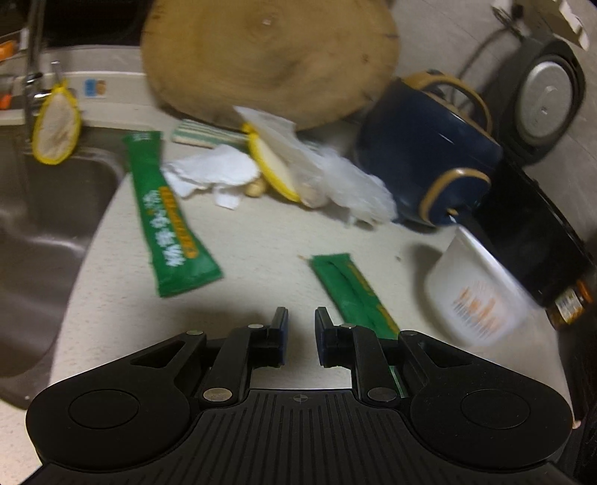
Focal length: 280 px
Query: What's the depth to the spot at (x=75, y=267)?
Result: 14.7 inches
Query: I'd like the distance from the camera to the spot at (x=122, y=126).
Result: 14.0 inches
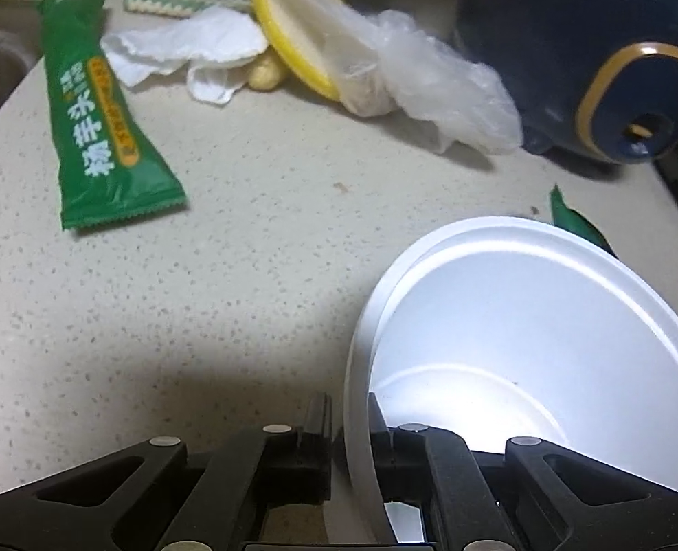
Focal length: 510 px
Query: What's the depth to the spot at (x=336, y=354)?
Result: 8.4 inches
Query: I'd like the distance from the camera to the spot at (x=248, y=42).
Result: 11.3 inches
